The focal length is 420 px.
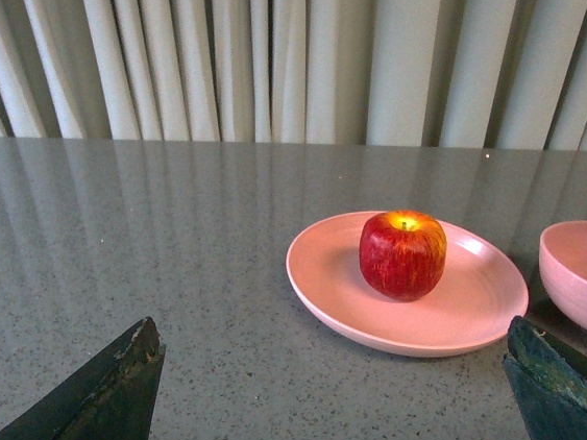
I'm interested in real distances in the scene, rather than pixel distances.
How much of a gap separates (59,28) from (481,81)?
26.83 inches

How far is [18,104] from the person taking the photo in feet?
2.345

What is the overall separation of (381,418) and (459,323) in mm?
112

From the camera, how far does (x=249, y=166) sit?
640 millimetres

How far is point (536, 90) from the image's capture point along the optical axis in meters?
0.685

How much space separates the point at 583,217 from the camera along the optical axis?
514 millimetres

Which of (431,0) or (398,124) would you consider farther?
(398,124)

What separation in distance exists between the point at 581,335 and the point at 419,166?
379mm

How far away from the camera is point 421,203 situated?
537 mm

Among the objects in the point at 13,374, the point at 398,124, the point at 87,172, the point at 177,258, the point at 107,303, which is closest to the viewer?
the point at 13,374

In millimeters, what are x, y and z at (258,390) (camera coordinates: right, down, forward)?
(-23, 111, 266)

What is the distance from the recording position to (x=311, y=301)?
1.018 ft

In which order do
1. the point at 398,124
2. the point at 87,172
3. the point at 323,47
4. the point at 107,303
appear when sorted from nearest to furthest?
1. the point at 107,303
2. the point at 87,172
3. the point at 323,47
4. the point at 398,124

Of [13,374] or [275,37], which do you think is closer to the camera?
[13,374]

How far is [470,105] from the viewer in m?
0.703

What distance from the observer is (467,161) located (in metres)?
0.682

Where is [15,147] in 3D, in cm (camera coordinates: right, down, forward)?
(-46.4, -12.1, 68.7)

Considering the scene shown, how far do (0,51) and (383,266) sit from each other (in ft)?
2.340

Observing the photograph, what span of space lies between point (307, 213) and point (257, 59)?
304mm

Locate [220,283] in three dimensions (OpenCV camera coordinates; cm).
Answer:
(-6.5, 5.7, 37.1)

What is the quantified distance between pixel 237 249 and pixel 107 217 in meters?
0.170

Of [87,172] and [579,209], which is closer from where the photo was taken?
[579,209]

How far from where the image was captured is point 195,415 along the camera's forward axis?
9.77 inches
